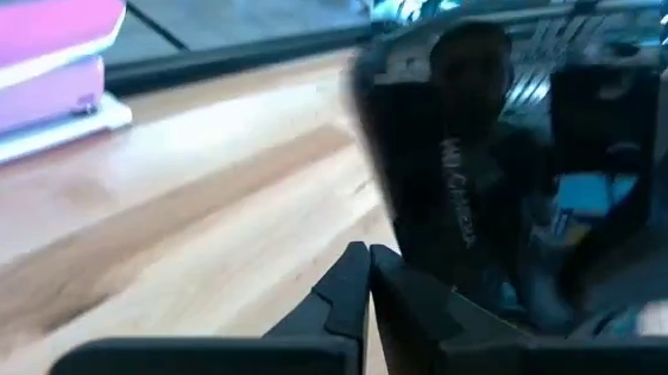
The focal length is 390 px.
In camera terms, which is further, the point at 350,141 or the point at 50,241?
the point at 350,141

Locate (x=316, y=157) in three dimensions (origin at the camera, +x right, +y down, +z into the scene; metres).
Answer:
(-0.014, -0.025, 0.326)

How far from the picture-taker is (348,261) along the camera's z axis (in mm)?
88

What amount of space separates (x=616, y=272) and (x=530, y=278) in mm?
26

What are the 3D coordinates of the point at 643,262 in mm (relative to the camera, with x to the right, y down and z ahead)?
(94, 23, 114)

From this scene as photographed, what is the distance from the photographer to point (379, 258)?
9.2 centimetres

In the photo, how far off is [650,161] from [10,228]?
27.3 cm

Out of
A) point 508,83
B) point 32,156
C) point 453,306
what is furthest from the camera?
point 32,156

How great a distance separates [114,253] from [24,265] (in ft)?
0.124

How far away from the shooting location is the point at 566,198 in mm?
113

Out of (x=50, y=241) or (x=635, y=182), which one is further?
(x=50, y=241)

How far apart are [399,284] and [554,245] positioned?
64 millimetres

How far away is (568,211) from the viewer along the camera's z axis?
114 mm

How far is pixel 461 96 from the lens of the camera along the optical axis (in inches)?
3.82

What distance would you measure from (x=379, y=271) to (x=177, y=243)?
0.545 feet

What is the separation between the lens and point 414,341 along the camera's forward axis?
6.8 cm

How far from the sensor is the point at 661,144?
0.109m

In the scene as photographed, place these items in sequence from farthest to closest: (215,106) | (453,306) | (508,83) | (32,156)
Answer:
(215,106) > (32,156) > (508,83) > (453,306)

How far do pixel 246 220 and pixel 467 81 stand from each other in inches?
7.28

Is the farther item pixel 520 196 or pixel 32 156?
pixel 32 156

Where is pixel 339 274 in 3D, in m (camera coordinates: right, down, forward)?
(0.001, 0.018, 0.080)

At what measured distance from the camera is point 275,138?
0.328m

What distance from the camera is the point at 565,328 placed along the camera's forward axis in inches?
4.64
